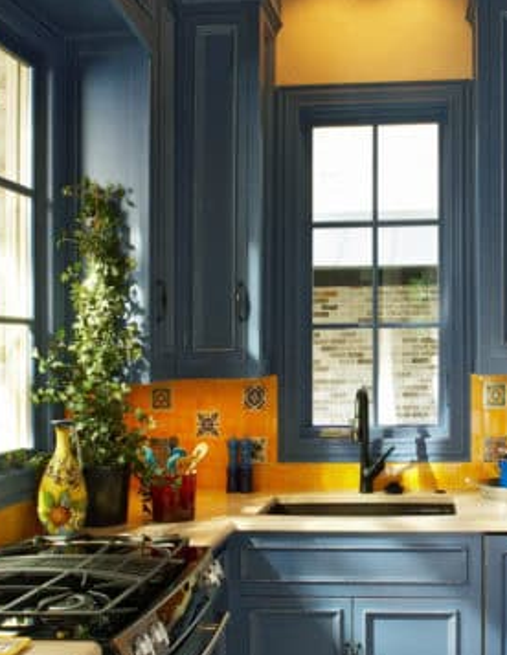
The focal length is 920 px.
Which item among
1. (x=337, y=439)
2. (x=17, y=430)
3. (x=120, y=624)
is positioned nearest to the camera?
(x=120, y=624)

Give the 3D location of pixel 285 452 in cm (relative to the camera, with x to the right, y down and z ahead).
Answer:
(12, 47, 349)

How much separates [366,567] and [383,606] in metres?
0.13

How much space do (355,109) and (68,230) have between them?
49.1 inches

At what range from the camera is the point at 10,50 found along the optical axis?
2682 millimetres

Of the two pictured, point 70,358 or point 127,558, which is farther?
point 70,358

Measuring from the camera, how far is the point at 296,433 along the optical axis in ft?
11.5

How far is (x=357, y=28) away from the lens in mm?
3549

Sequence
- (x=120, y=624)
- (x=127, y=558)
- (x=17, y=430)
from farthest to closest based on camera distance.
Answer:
(x=17, y=430)
(x=127, y=558)
(x=120, y=624)

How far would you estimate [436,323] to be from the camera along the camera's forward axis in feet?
11.5

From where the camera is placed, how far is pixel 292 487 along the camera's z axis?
3471mm

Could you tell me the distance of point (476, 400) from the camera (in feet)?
11.2

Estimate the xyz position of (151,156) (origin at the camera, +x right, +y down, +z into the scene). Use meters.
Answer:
(-0.32, -0.53, 2.95)

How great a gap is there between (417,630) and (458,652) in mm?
142

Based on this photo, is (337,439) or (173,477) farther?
(337,439)

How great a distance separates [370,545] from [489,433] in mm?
805

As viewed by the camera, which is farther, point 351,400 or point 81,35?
point 351,400

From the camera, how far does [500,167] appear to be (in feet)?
10.2

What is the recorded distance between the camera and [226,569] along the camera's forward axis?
2.88 metres

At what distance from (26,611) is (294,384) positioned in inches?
71.8

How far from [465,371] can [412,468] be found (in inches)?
16.4

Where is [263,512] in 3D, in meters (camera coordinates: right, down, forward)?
(0.04, 0.63, 3.12)

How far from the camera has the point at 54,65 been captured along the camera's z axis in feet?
9.48
